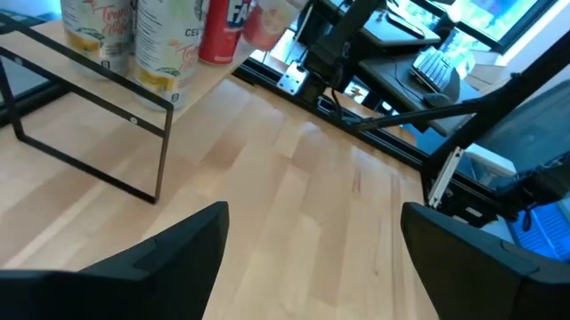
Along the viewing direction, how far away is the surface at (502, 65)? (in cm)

281.1 centimeters, roughly.

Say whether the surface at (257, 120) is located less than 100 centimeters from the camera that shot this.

yes

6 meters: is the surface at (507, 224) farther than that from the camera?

no

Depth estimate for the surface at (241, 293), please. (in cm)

Close to 37.1 centimeters.

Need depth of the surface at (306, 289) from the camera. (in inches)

The depth is 16.2 inches.

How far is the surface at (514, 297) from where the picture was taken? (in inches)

The surface at (514, 297) sits about 2.3 inches away.

